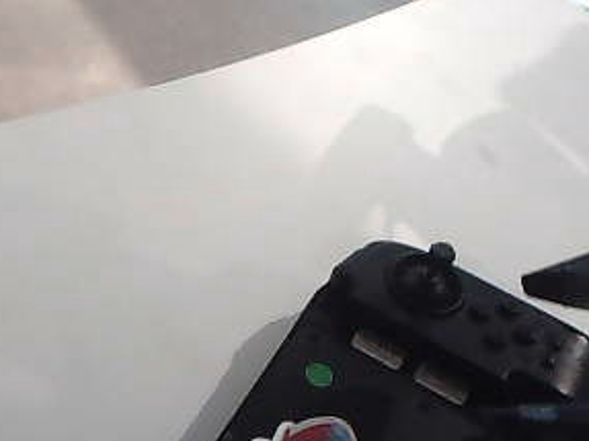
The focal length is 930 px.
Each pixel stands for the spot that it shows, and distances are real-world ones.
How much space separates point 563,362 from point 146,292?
161mm

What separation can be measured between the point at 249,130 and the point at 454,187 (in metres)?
0.104

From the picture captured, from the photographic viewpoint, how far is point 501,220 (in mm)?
456

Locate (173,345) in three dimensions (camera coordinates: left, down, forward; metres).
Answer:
(0.047, 0.049, 0.361)

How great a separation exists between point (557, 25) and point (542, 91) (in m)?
0.072

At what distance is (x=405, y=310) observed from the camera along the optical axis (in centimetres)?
35.9

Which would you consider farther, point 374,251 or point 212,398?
point 374,251

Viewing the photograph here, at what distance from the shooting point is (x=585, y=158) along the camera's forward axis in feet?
1.649

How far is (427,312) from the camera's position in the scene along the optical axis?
1.177 feet

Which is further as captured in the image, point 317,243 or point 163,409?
point 317,243

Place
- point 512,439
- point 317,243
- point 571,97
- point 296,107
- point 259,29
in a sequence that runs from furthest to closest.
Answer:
point 259,29, point 571,97, point 296,107, point 317,243, point 512,439

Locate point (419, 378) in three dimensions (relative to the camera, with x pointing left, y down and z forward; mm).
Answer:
(-45, 58, 345)

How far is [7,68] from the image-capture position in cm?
145.8

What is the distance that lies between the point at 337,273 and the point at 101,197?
0.111 m

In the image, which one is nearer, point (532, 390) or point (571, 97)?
point (532, 390)

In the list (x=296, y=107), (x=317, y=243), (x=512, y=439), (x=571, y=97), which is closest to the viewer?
(x=512, y=439)

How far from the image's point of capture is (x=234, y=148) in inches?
17.47

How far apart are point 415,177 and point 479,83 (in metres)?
0.095

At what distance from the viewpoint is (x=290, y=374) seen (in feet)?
1.088

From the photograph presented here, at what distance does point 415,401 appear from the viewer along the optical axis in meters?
0.337

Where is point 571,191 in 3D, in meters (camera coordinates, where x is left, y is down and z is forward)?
(-0.138, -0.014, 0.482)

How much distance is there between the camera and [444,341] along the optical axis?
0.350m

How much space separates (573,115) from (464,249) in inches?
5.33
